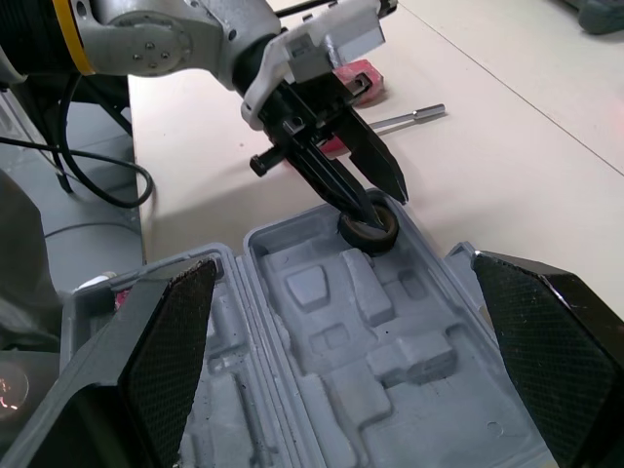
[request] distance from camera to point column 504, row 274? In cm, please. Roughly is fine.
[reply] About 9 centimeters
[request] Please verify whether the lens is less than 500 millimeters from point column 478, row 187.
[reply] Yep
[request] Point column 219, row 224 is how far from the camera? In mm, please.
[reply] About 313 millimeters
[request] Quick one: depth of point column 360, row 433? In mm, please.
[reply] About 202 millimeters
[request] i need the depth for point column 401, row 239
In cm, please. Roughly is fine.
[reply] About 28 centimeters
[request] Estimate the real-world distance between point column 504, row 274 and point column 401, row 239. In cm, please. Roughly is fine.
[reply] About 19 centimeters
